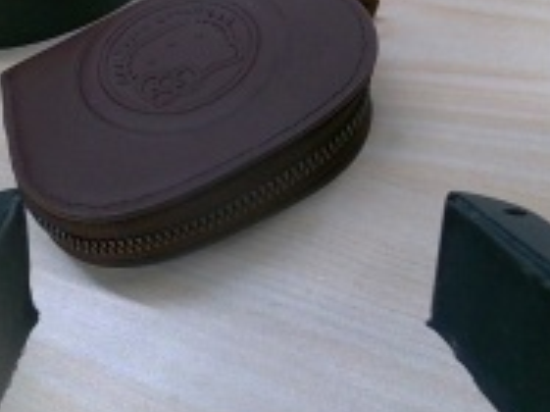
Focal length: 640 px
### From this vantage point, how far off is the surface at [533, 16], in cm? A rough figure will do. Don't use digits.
Twenty-one centimetres.

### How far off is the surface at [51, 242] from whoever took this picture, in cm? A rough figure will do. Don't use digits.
Nineteen centimetres.

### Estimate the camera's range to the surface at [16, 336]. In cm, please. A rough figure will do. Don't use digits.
Nine centimetres.

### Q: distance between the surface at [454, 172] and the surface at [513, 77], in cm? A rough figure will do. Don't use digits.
Four centimetres.

